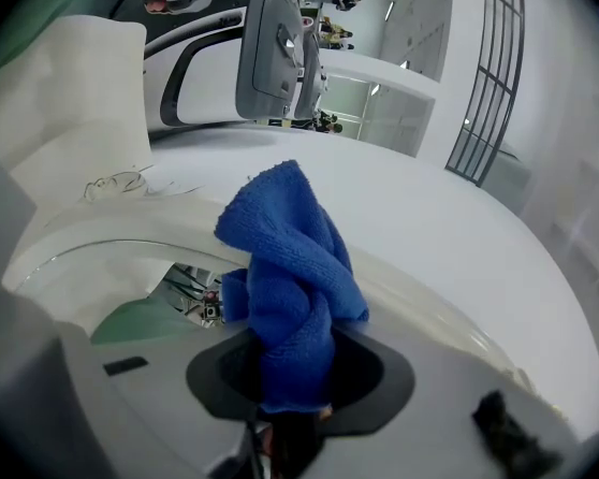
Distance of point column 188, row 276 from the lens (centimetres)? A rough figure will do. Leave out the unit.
115
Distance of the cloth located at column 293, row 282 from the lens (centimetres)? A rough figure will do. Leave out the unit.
8
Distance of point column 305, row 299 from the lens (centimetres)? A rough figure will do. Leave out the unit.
8
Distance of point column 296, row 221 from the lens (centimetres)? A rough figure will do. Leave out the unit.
10
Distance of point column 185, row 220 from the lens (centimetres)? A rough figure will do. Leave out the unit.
14
